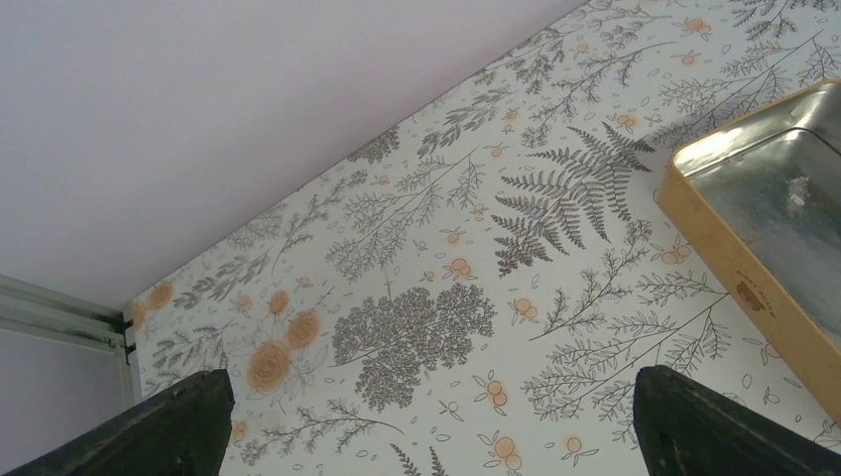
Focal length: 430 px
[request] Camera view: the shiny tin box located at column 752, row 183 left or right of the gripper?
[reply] Right!
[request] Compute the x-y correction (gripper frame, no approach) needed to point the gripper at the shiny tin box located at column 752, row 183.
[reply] The gripper should go 0.227 metres to the right and 0.021 metres down.
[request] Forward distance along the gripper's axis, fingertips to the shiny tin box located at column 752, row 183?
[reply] About 0.217 metres along the axis.
